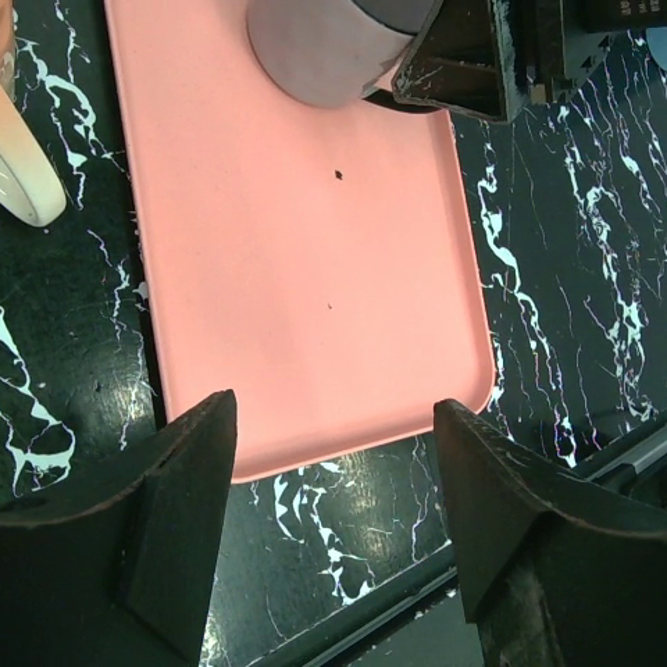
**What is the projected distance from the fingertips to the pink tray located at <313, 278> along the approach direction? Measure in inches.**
It's 5.9 in.

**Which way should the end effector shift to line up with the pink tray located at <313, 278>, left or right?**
For the pink tray located at <313, 278>, it's left.

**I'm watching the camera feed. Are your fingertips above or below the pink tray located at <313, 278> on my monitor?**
In the picture, the fingertips are below the pink tray located at <313, 278>.

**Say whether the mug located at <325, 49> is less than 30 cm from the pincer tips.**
Yes.

